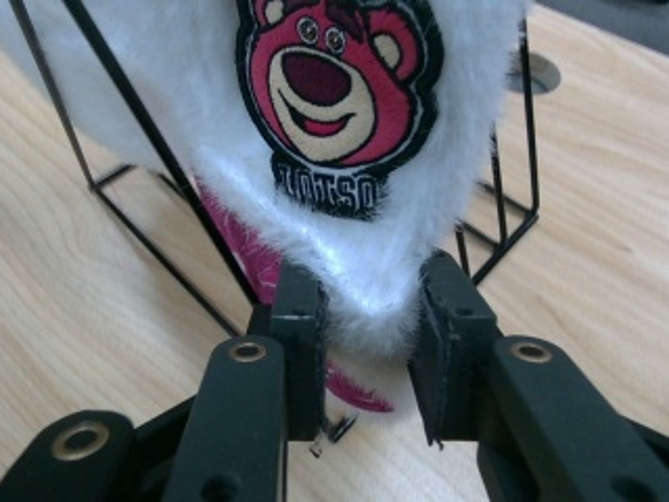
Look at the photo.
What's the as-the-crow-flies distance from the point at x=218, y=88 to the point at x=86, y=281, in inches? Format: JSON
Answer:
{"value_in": 6.6}
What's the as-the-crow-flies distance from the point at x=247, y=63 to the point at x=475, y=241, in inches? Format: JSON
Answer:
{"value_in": 7.1}
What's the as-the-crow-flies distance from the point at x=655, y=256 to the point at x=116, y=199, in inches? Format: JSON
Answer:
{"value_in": 11.4}
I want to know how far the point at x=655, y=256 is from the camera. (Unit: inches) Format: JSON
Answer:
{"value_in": 9.3}
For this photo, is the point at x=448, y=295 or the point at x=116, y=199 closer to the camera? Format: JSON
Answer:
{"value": "point at x=448, y=295"}
